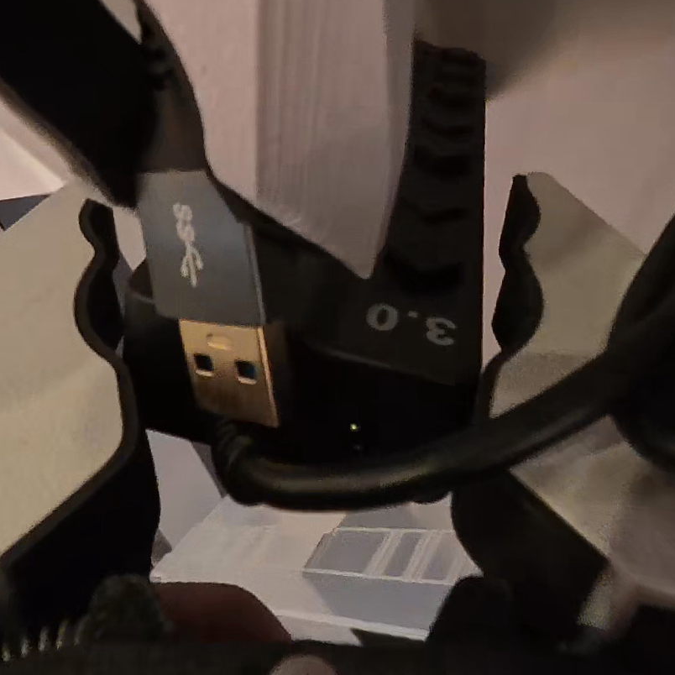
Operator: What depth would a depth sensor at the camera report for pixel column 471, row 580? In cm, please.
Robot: 6.4 centimetres
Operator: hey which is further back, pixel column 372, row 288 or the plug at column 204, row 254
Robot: Pixel column 372, row 288
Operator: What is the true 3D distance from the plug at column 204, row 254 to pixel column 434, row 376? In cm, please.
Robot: 3.1 centimetres
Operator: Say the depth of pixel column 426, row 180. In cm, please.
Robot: 11.6 centimetres
